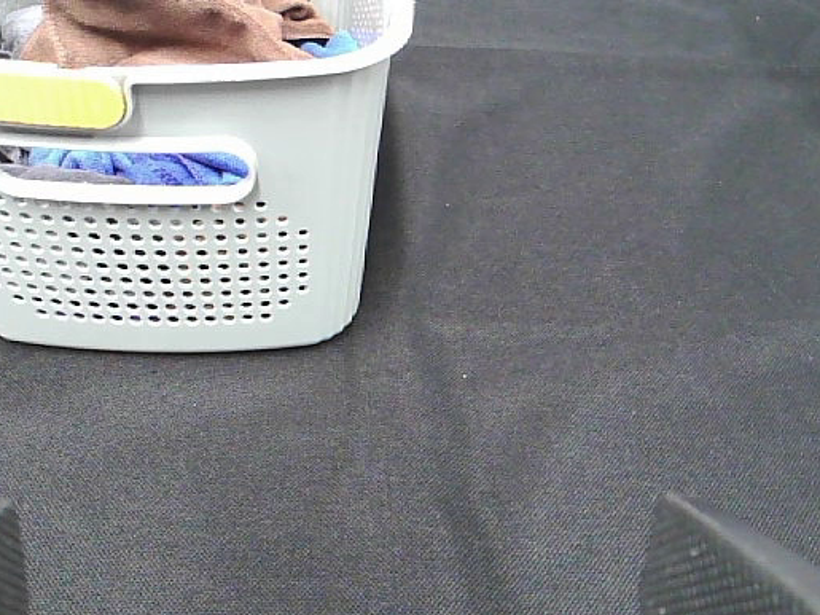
Q: To push the blue cloth at (214, 168) off the nearer of the photo's left and right edges, which side of it do I poke, left or right?
A: right
Q: What sign is the blue cloth at (214, 168)'s horizontal offset from centre if rightward counts as positive, positive or negative?
A: negative
